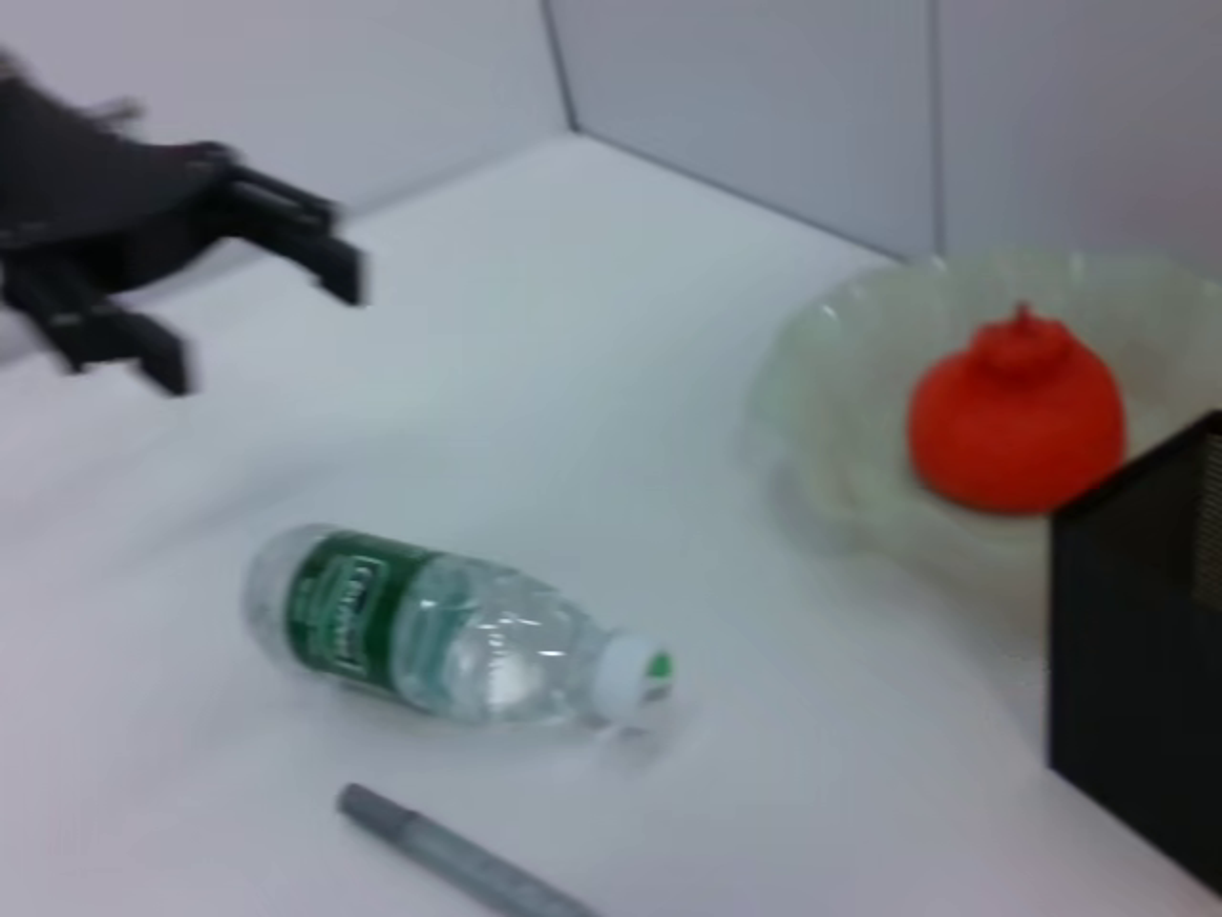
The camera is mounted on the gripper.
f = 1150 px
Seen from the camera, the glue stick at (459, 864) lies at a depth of 38.7 cm.
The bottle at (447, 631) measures 6.1 cm across.
